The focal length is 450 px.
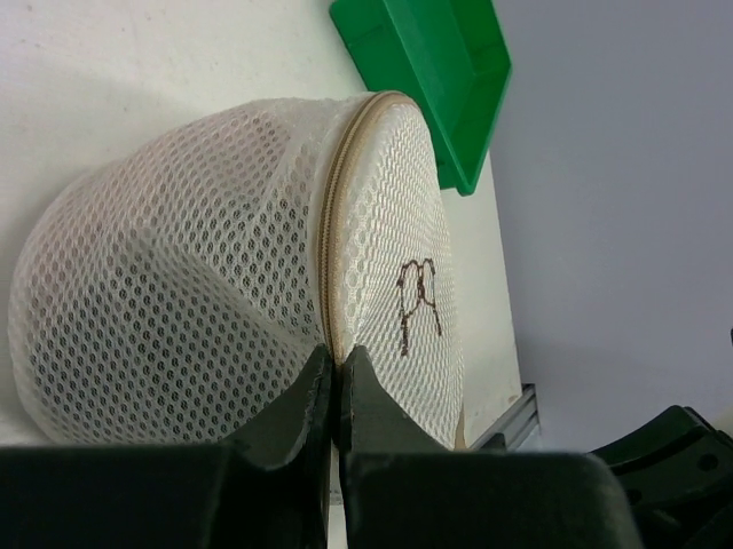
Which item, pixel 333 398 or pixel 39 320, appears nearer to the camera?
pixel 333 398

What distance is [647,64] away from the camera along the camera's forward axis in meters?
0.683

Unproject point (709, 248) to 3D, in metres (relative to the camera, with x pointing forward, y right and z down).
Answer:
(0.652, 0.496, -0.044)

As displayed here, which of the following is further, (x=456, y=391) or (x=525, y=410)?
(x=525, y=410)

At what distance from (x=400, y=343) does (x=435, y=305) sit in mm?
39

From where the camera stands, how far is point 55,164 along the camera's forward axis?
21.1 cm

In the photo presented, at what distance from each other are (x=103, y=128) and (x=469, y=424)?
0.500 metres

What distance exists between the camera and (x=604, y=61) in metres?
0.715

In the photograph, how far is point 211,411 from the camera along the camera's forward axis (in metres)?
0.147

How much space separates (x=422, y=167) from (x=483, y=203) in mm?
557

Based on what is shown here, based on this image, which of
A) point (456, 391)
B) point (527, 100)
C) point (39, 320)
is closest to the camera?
point (39, 320)

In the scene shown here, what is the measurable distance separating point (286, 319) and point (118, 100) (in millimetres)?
189

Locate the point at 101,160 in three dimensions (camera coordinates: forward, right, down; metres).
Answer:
(0.229, -0.141, -0.061)

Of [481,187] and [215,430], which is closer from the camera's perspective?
[215,430]

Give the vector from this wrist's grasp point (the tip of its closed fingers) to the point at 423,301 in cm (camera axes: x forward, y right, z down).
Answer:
(3.7, 2.9, -1.5)

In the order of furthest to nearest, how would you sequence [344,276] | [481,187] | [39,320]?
[481,187]
[39,320]
[344,276]

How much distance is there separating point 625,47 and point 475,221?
372 mm

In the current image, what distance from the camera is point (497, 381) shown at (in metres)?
0.668

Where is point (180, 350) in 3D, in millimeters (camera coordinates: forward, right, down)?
(150, -65, 24)

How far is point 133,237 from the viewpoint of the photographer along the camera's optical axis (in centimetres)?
14.9

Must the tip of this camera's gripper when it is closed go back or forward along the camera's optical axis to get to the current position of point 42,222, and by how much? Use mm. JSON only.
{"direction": "forward", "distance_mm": 23}

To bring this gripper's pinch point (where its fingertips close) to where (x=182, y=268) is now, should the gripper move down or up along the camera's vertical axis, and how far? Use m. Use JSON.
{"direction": "up", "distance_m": 0.028}

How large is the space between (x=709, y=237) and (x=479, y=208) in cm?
33.8

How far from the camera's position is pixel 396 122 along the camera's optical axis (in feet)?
0.530

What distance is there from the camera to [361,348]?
137 mm

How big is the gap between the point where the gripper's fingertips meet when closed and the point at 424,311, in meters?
0.049

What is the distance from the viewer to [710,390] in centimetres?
65.9
